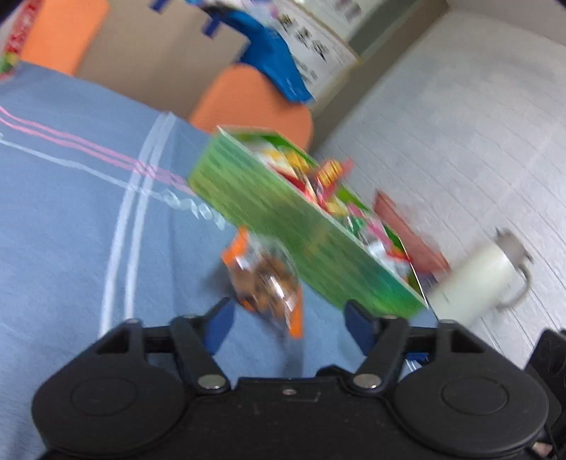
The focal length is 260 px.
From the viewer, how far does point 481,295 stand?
43.2 centimetres

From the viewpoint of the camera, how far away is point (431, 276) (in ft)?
2.029

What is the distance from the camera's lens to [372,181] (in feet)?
2.855

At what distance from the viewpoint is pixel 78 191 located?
0.147 metres

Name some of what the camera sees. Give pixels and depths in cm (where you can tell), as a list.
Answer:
- green box [290,226]: 24.2 cm
- white thermos jug [485,280]: 42.6 cm
- blue tablecloth [70,219]: 12.9 cm
- red bowl [407,226]

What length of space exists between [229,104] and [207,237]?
509 mm

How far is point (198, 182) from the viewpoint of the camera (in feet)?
0.816

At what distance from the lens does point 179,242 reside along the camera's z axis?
190 millimetres

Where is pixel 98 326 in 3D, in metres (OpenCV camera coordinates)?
(-0.099, 0.043, 0.104)

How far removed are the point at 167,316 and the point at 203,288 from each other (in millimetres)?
39

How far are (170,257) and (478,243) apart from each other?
679 mm

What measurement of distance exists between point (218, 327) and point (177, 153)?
245 mm

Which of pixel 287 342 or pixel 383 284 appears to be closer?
pixel 287 342

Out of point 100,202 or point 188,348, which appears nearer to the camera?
point 188,348

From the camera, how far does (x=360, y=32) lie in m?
0.778

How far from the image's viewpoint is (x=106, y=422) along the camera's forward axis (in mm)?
36

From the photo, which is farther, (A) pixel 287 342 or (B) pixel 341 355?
(B) pixel 341 355

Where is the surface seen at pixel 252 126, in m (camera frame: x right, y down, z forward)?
(-0.102, -0.306, 0.645)
